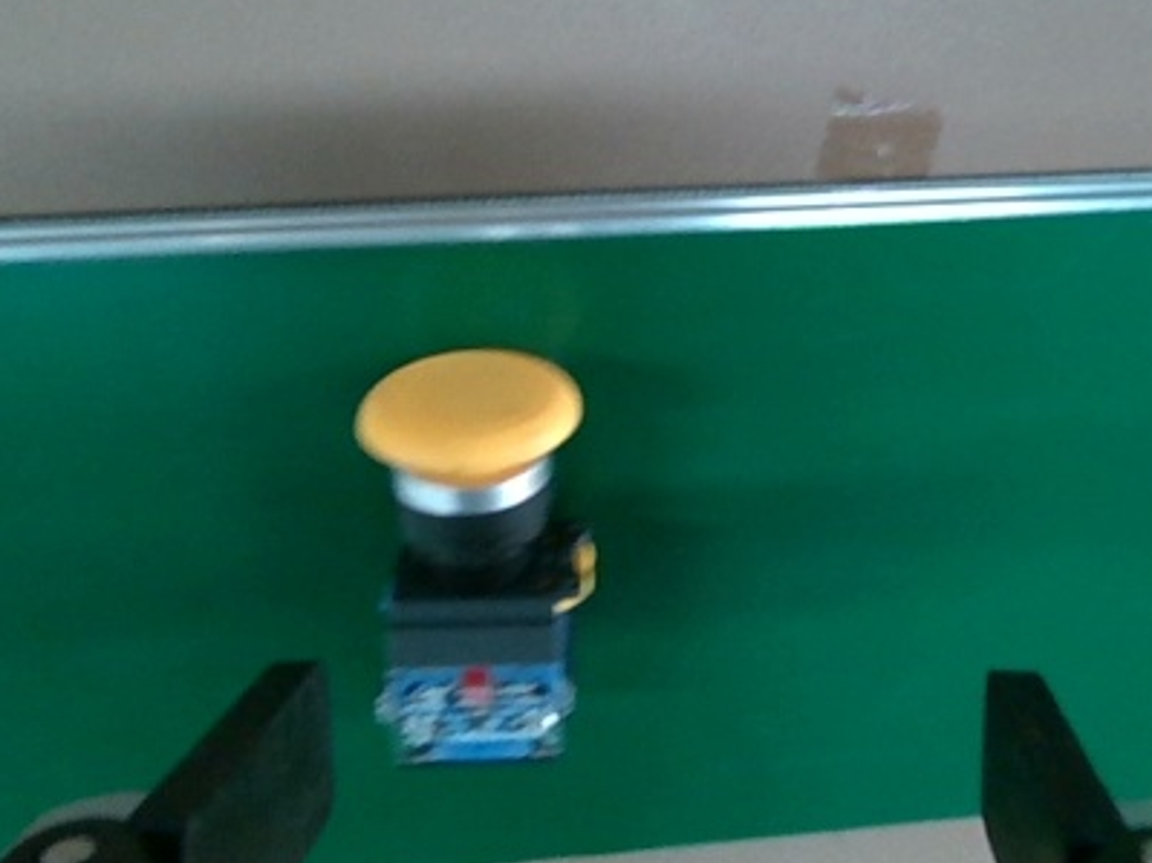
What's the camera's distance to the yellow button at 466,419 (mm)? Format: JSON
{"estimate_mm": 200}
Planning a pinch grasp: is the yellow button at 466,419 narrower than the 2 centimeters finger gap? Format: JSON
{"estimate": false}
